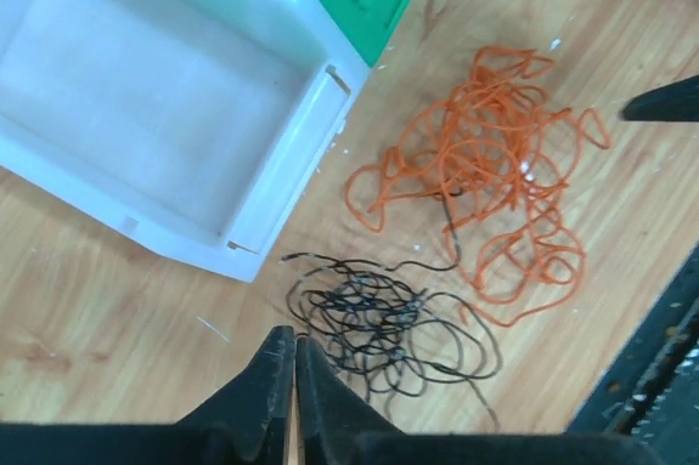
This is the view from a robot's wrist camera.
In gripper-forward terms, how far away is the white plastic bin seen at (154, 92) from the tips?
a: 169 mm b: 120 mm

a

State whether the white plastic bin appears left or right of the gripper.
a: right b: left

b

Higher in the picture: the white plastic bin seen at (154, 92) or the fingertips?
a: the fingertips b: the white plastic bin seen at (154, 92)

b

